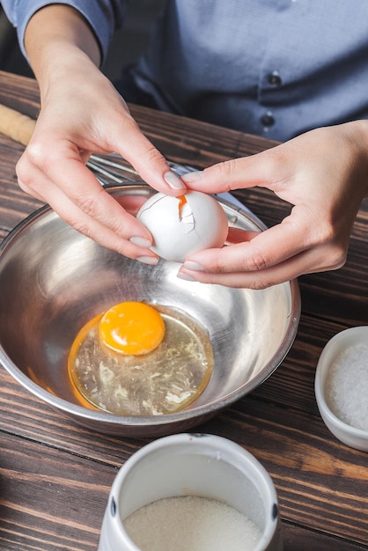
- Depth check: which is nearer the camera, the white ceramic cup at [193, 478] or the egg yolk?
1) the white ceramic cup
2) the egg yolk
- 1
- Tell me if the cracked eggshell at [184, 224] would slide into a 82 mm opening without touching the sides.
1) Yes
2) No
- 1
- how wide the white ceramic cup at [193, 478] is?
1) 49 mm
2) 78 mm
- 2
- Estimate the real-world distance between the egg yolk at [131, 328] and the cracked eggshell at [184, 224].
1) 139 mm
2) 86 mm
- 2
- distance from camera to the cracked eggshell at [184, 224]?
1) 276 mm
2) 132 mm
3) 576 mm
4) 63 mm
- 3
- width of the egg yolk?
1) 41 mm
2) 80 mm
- 1
